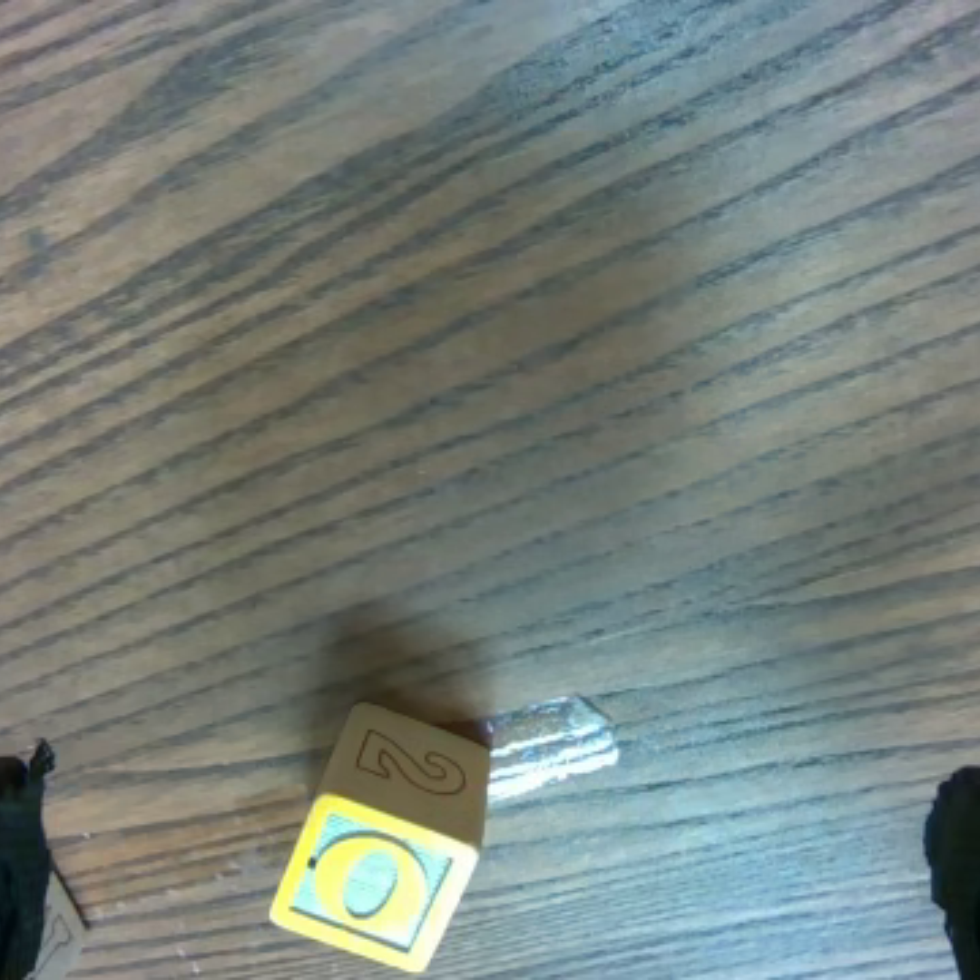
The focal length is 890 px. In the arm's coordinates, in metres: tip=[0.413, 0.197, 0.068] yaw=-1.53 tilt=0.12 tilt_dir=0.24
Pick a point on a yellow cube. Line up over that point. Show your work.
Yellow cube: at (387, 847)
Going straight down, the gripper lands at: (520, 554)
Gap right in the image ≈ -0.022 m
Gap up in the image ≈ -0.043 m
Image right, in the arm's axes = (cos(yaw), sin(yaw)) = (cos(-1.53), sin(-1.53)) = (0.041, -0.999)
Image up, in the arm's axes = (-sin(yaw), cos(yaw)) = (0.999, 0.041)
Move = gap right × image right + gap up × image up = -0.022 × (0.041, -0.999) + (-0.043) × (0.999, 0.041) = (-0.044, 0.020) m
Goal = tip + move = (0.413, 0.197) + (-0.044, 0.020) = (0.369, 0.217) m
Distance to move = √((-0.044)² + 0.020²) = 0.048 m
Lined up before the move (within 0.02 m)? 0.048 ≥ 0.02, so no
